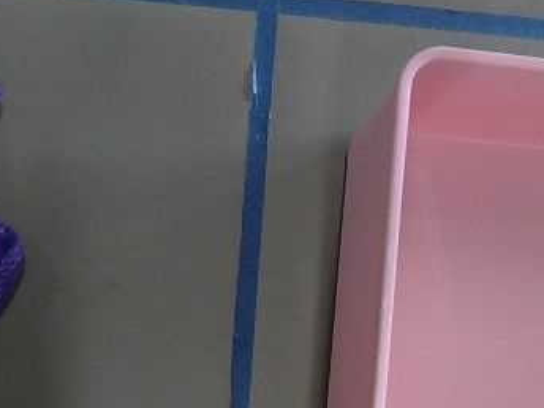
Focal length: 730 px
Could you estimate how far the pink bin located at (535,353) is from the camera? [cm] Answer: About 36cm.
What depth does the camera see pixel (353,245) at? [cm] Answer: About 31cm.
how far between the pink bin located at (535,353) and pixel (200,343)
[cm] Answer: About 16cm.
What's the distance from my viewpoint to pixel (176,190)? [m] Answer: About 0.34m.
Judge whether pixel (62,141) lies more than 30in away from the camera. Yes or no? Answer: No.
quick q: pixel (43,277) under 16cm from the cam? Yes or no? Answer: No.
